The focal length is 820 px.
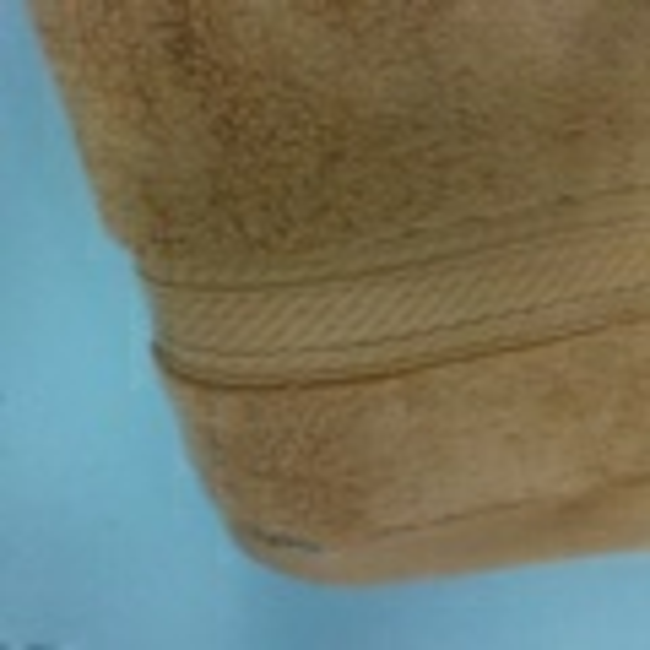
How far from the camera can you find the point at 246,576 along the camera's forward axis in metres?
0.314

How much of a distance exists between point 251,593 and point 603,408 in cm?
18.5

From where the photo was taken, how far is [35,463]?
0.288m

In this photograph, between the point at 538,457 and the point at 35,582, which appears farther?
the point at 35,582

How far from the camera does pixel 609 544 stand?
7.74 inches

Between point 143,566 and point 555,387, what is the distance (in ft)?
0.649

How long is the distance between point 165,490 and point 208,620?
0.072 metres

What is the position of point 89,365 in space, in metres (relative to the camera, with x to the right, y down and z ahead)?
(-0.083, 0.005, 0.260)

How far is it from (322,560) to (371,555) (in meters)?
0.012

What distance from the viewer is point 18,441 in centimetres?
28.2

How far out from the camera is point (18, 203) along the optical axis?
229mm

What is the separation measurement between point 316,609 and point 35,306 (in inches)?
6.23

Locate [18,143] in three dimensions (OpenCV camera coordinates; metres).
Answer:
(-0.088, -0.055, 0.219)

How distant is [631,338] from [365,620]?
0.617 ft

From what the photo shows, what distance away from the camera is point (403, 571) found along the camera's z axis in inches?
7.78

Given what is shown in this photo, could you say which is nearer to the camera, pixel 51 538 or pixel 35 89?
pixel 35 89

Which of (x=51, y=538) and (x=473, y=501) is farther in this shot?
(x=51, y=538)

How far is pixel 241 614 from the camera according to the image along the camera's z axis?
328 millimetres

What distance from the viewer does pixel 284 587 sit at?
315 mm

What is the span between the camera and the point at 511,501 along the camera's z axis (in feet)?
0.624

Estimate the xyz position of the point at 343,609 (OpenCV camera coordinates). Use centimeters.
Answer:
(-0.3, 10.0, 32.0)
